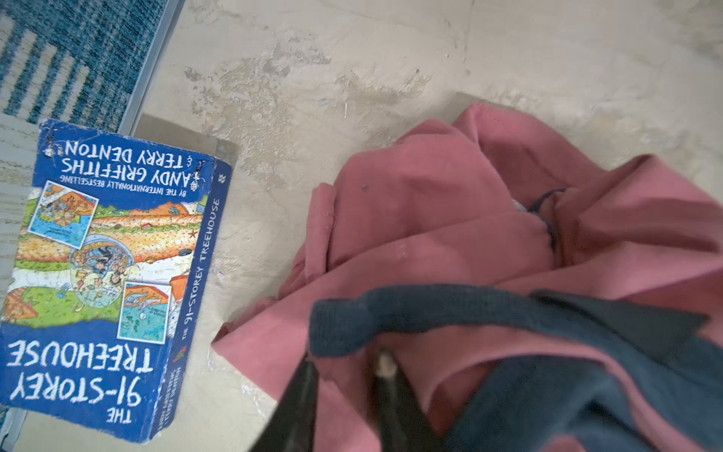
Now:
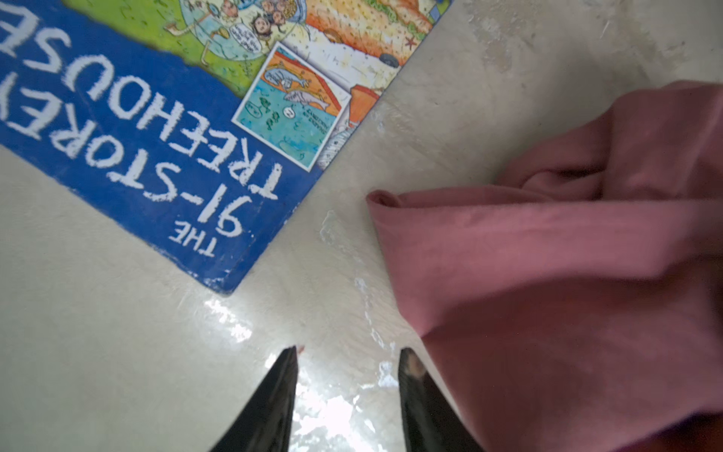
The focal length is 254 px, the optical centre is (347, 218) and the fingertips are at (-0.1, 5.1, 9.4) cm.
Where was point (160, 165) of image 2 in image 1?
[91, 381]
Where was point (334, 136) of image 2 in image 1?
[171, 314]
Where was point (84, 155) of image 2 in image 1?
[58, 395]
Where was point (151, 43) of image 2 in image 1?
[70, 322]
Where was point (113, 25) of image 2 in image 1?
[53, 324]
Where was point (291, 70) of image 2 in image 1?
[136, 292]
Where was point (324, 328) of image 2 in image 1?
[234, 433]
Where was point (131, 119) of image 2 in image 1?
[73, 365]
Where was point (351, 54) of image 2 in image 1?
[163, 263]
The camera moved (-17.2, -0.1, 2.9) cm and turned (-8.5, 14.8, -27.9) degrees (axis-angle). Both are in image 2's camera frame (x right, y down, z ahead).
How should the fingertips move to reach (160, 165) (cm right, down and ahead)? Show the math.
In image 1: (91, 381)
Lens distortion: small
Corrected for the turn = (91, 381) rotated by (8.5, -14.8, 27.9) degrees = (-135, 188)
Shift in x = -135 - 160 = -295 px
Pixels from centre = -135 - 347 = -482 px
Depth = (focal length × move right - pixels from centre × move ahead) / shift = (254 × (-17.2) - (-482) × 2.9) / (-295) = (-4368.8 - (-1397.8)) / (-295) = -2971 / (-295) = 10.1 cm
Right of the camera = (x - centre x) × depth / focal length = (160 - 347) × 10.1 / 254 = -7.4 cm
Down from the camera = (y - centre y) × depth / focal length = (165 - 218) × 10.1 / 254 = -2.1 cm
From the fingertips = (right, down, depth) - fingertips = (-7.4, -2.1, 10.1) - (-0.1, 5.1, 9.4) = (-7.3, -7.2, 0.7) cm
If I closed now, would that point be between the fingertips? no
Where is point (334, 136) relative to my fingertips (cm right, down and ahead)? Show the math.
In image 1: (171, 314)
Lens distortion: small
Corrected for the turn = (171, 314) rotated by (8.5, -14.8, 27.9) degrees = (33, 161)
Shift in x = 33 - 334 = -301 px
Pixels from centre = 33 - 347 = -314 px
Depth = (focal length × move right - pixels from centre × move ahead) / shift = (254 × (-17.2) - (-314) × 2.9) / (-301) = (-4368.8 - (-910.6)) / (-301) = -3458.2 / (-301) = 11.5 cm
Right of the camera ≈ -0.6 cm
Down from the camera ≈ -3.5 cm
From the fingertips = (right, down, depth) - fingertips = (-0.6, -3.5, 11.5) - (-0.1, 5.1, 9.4) = (-0.5, -8.6, 2.1) cm
If I closed now, would that point be between the fingertips? no
